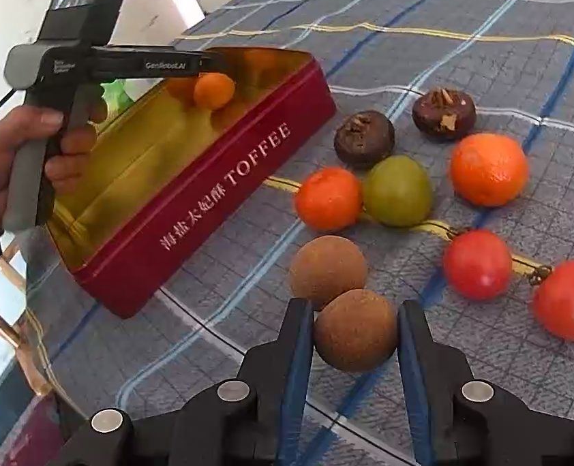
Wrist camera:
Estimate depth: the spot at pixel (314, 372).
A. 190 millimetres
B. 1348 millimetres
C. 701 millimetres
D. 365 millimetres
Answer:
A
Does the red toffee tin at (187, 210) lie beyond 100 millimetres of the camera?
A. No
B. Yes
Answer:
B
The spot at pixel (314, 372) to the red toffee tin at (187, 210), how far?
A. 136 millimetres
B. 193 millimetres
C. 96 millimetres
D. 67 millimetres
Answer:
A
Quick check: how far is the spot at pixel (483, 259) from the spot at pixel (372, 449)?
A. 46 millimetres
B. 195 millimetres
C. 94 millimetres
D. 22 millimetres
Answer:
C
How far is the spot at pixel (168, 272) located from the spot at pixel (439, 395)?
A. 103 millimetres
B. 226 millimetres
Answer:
B
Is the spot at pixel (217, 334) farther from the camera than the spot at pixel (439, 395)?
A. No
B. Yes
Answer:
B
